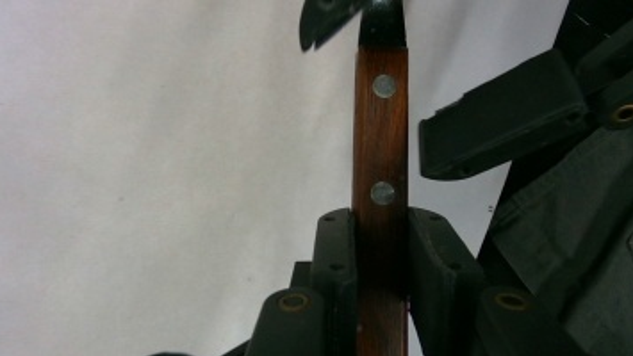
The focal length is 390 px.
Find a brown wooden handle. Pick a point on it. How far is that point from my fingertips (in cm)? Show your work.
Where the fingertips would meet: at (380, 239), depth ≈ 11.4 cm
Brown wooden handle: at (380, 130), depth ≈ 8.5 cm
Forward = object depth - fingertip depth = 8.5 - 11.4 = -2.9 cm
Right of the fingertips ≈ -0.2 cm
Down from the fingertips ≈ -2.6 cm
Total distance = sqrt(forward^2 + right^2 + down^2) = sqrt((-2.9)^2 + (-0.2)^2 + (-2.6)^2) = 3.9 cm
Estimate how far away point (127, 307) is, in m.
0.15
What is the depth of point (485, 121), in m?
0.10
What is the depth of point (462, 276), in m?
0.07
